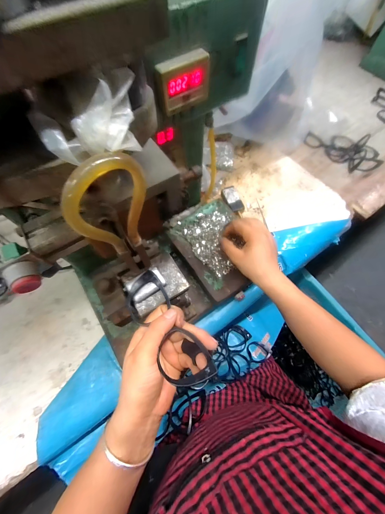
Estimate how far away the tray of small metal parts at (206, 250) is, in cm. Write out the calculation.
Edges: (191, 207), (243, 290)
True span ≈ 20.8 cm
Apparent span = sqrt((243 - 191)^2 + (290 - 207)^2) = 98 px
Focal length ≈ 210 px
Depth = focal length * true span / apparent span = 210 * 20.8 / 98 = 44.6 cm
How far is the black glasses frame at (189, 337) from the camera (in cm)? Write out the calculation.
Edges: (135, 278), (205, 382)
True span ≈ 14.5 cm
Apparent span = sqrt((205 - 135)^2 + (382 - 278)^2) = 125 px
Depth = focal length * true span / apparent span = 210 * 14.5 / 125 = 24.4 cm
